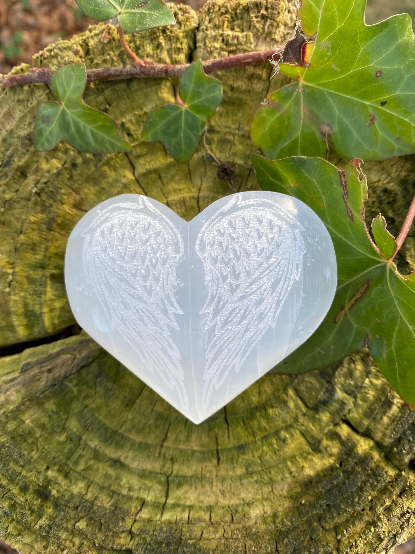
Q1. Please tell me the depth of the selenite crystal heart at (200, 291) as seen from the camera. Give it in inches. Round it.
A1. 5 inches from the camera.

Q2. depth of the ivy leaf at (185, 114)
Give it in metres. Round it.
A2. That's 0.13 metres.

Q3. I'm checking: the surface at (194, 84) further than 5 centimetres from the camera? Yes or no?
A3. Yes.

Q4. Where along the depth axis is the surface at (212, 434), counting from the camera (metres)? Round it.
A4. Depth: 0.15 metres.

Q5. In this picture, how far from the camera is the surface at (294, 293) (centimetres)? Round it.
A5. That's 13 centimetres.

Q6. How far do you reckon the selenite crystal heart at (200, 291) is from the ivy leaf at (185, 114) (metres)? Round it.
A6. 0.05 metres or so.

